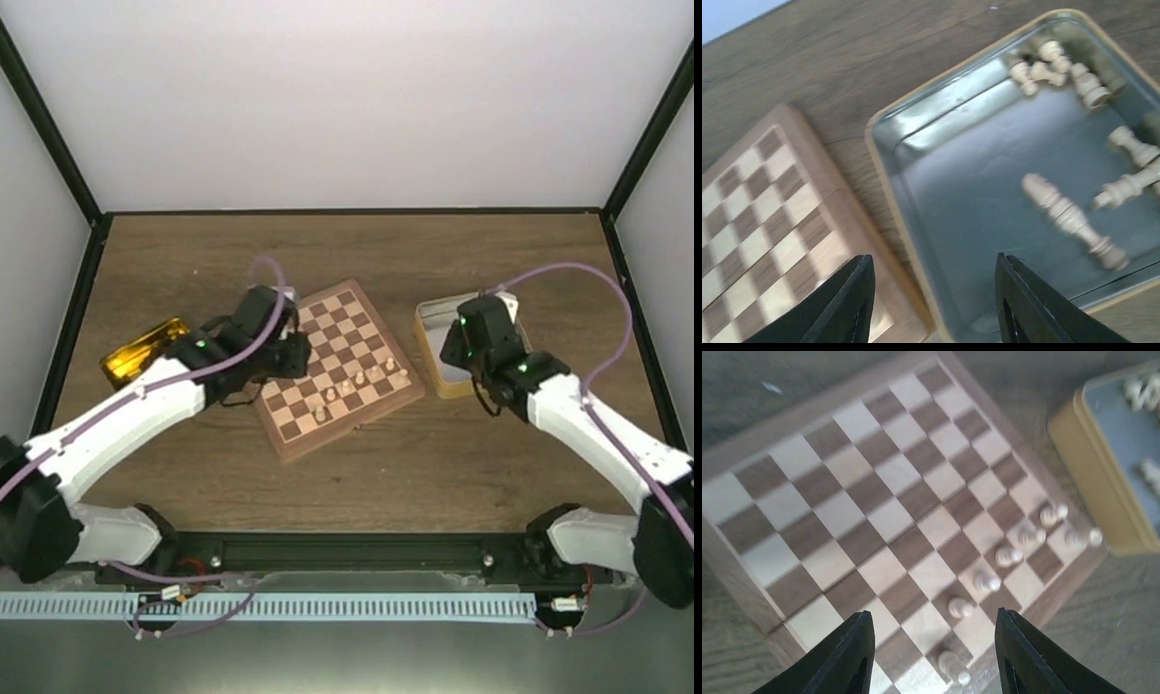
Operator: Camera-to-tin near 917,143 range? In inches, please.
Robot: Approx. 10.5 inches.
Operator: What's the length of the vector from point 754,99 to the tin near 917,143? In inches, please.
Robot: Approx. 10.1 inches.
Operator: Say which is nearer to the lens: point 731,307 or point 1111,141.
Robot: Point 1111,141.
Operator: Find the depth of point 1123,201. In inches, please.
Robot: Approx. 7.6 inches.
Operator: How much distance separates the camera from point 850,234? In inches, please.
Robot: Approx. 9.3 inches.
